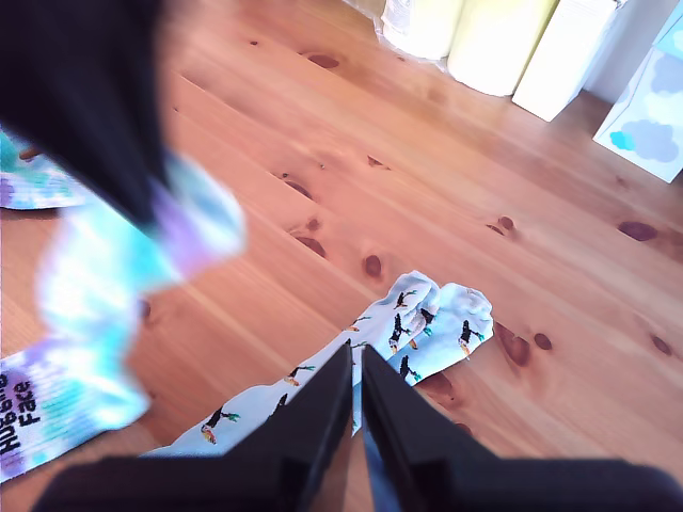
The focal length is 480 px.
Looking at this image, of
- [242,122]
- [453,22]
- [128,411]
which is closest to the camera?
[128,411]

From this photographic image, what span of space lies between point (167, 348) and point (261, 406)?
91mm

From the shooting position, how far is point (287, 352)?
353 mm

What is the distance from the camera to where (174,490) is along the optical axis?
0.174 ft

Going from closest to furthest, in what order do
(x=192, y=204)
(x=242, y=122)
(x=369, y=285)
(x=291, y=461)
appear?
(x=291, y=461)
(x=192, y=204)
(x=369, y=285)
(x=242, y=122)

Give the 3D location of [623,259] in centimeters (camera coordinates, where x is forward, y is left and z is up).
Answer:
(46.1, -26.1, -0.1)

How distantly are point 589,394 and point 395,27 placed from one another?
0.493 metres

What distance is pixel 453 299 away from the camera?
387 millimetres

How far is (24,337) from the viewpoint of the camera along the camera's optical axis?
1.092 ft

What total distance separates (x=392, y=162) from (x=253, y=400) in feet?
0.965

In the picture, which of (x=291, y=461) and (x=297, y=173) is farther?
(x=297, y=173)

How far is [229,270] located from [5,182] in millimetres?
191

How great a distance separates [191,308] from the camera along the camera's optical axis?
1.195ft

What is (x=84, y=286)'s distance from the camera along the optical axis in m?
0.364

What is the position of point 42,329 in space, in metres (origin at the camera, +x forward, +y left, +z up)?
(0.338, 0.214, -0.049)

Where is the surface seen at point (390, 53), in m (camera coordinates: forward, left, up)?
(0.640, -0.054, 0.271)

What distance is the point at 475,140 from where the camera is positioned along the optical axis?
0.547 meters

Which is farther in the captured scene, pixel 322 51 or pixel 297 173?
pixel 322 51

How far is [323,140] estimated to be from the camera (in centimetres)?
51.0

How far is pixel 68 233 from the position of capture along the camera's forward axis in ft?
1.288

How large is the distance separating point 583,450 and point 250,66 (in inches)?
20.32

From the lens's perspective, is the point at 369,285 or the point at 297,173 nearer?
the point at 369,285

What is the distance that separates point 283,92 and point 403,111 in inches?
5.54
